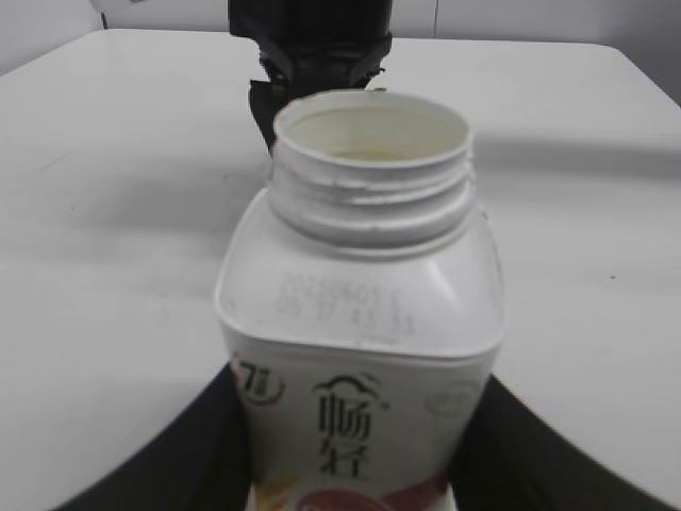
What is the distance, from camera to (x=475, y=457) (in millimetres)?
96

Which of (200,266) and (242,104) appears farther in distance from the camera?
(242,104)

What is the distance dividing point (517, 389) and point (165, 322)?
0.147 metres

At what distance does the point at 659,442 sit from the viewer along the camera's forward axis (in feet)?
0.595

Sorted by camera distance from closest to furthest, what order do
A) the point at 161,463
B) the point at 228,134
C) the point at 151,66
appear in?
the point at 161,463 → the point at 228,134 → the point at 151,66

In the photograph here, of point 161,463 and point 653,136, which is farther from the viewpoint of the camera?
point 653,136

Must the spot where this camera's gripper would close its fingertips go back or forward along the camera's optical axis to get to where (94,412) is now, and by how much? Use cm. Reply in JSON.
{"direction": "forward", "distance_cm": 6.7}

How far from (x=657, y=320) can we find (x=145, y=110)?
0.377m

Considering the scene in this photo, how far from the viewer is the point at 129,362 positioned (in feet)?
0.679

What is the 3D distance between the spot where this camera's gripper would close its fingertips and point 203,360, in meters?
0.107

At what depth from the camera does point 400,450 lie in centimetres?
8.8

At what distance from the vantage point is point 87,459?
17.2 cm

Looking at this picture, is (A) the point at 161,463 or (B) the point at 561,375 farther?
(B) the point at 561,375

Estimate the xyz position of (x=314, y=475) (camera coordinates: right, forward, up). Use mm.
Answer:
(-5, 91, -41)

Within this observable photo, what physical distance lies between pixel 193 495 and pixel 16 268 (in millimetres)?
230

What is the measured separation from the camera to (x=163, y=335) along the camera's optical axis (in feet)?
0.721

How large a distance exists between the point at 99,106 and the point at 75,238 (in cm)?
19.1

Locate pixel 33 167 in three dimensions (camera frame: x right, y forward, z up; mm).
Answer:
(-199, 338, 47)

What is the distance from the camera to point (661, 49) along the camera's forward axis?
0.618 m

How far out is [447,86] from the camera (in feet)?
1.567

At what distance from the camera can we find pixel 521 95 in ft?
1.521

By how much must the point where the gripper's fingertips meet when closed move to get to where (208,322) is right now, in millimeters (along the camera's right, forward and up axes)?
(-61, 107, -3)

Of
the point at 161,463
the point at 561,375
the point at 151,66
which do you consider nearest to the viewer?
the point at 161,463

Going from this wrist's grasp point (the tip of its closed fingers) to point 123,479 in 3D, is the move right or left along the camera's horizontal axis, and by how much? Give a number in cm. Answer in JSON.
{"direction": "left", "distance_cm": 3.2}

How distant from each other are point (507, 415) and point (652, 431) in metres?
0.131

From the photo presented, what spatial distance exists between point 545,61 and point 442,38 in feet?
0.440

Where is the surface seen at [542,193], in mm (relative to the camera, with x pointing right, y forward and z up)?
(121, 321, 29)
